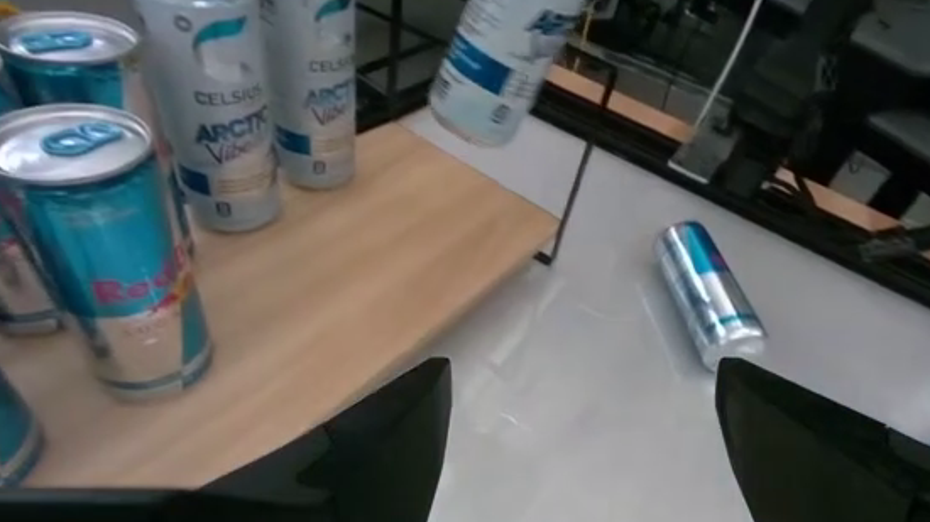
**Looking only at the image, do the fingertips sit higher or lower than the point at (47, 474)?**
Higher.

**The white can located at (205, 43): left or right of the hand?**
Left.

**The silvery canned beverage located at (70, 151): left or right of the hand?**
Left.

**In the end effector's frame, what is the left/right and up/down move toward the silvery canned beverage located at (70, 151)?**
173 mm to the left, 35 mm up.

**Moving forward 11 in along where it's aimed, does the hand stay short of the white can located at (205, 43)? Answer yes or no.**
No.

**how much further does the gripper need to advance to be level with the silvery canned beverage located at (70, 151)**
Around 98 mm.

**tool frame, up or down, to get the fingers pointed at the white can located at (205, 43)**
Up.

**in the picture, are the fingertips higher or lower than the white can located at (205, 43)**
Lower.

